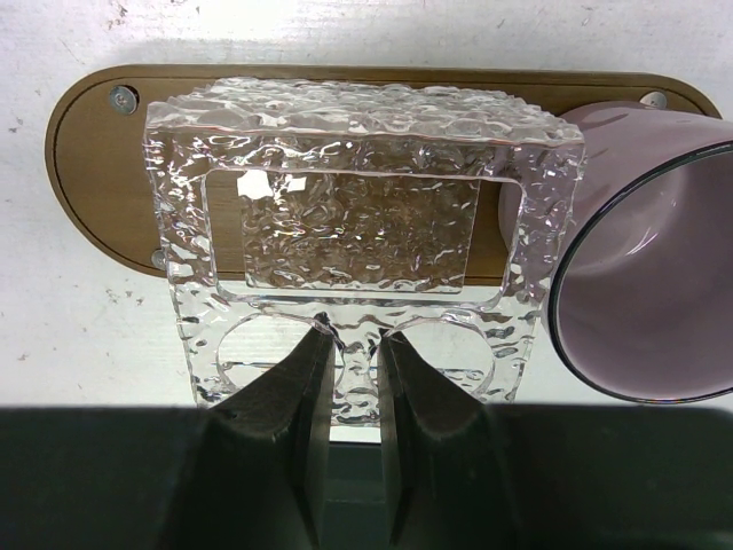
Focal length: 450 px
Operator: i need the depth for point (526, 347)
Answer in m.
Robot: 0.131
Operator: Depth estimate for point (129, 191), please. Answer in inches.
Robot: 8.2
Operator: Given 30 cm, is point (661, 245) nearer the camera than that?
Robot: Yes
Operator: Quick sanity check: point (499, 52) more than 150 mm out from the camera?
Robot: Yes
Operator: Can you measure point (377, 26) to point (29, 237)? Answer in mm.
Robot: 219
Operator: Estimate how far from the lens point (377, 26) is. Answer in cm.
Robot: 19.7
